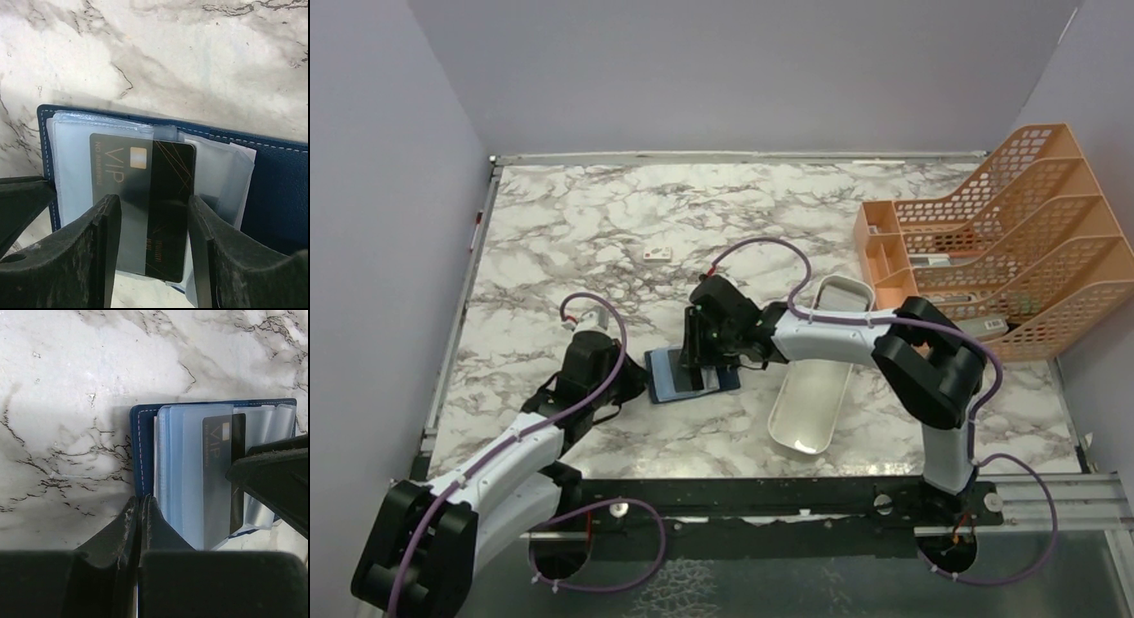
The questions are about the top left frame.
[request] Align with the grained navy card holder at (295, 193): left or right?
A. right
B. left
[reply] A
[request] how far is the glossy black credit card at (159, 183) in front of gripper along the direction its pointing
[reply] 0.7 cm
